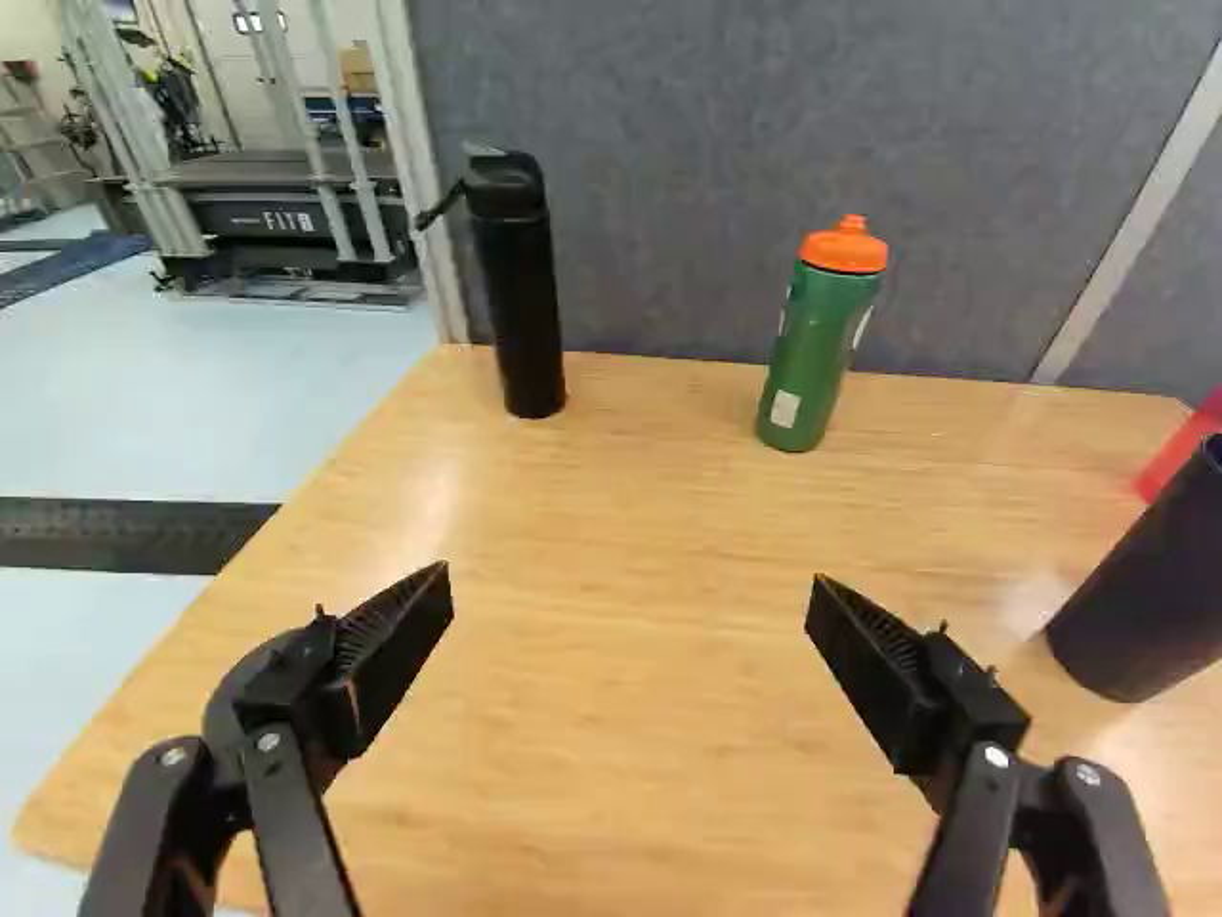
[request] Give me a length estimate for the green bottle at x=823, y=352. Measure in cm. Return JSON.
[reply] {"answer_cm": 21.2}
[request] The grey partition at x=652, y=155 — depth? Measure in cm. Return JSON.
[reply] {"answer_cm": 50.0}
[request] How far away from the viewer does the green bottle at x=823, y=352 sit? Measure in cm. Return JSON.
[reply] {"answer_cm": 39.3}
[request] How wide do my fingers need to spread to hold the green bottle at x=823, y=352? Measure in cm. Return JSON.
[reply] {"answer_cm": 6.8}
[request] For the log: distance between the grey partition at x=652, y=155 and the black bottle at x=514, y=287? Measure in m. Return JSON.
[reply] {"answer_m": 0.241}
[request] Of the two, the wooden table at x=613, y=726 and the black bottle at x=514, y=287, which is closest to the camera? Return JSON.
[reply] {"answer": "wooden table"}
